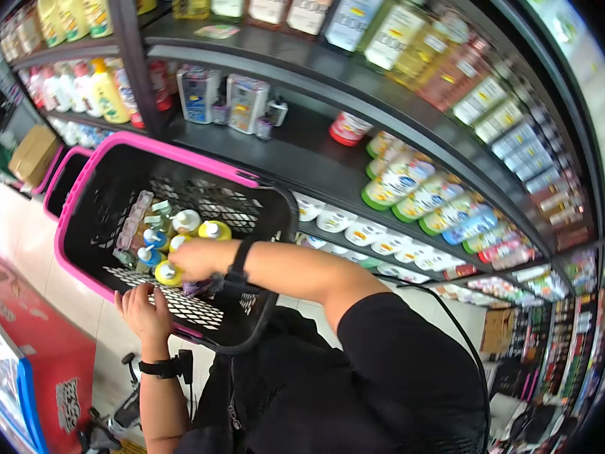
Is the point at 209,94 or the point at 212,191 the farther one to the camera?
the point at 212,191

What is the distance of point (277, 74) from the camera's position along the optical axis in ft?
1.026

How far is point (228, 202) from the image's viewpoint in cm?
96.3

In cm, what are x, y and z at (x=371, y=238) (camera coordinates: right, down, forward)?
(28.0, 4.5, 91.9)

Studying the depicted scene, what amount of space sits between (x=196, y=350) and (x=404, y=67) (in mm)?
670

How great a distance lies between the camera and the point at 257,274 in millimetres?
353

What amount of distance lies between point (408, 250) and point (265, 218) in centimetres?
65.0

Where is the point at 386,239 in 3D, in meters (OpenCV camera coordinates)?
(0.345, 0.050, 0.913)

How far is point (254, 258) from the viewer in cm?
35.5

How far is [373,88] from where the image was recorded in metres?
0.381

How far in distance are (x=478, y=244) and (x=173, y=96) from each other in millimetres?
1174

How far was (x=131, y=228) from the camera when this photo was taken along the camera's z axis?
576mm

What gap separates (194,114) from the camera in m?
0.546

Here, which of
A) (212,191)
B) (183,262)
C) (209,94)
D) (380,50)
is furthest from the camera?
(212,191)

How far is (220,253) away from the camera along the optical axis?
0.366 m

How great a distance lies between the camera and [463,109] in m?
0.349

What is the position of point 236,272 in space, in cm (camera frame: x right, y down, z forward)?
(-10.5, 7.4, 35.9)

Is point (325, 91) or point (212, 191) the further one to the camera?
point (212, 191)

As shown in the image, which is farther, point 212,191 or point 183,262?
point 212,191

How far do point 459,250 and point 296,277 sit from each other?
2.600 feet

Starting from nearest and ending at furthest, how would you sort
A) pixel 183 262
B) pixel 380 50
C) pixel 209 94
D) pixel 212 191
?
pixel 380 50
pixel 183 262
pixel 209 94
pixel 212 191

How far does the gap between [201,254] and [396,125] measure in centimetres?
40.4

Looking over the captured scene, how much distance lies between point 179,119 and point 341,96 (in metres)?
0.517
